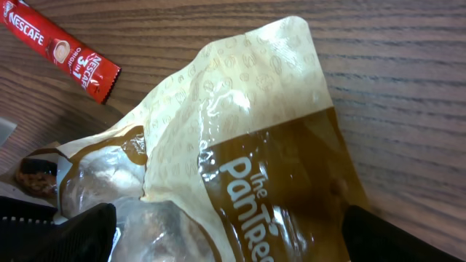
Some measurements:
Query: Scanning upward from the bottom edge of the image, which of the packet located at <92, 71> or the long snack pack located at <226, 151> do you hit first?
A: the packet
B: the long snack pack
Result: B: the long snack pack
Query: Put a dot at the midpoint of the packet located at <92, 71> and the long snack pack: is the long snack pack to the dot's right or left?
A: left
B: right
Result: B: right
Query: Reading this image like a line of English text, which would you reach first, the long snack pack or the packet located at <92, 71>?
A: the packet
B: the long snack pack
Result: A: the packet
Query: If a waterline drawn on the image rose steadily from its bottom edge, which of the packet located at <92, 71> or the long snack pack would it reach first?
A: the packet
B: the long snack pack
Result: B: the long snack pack
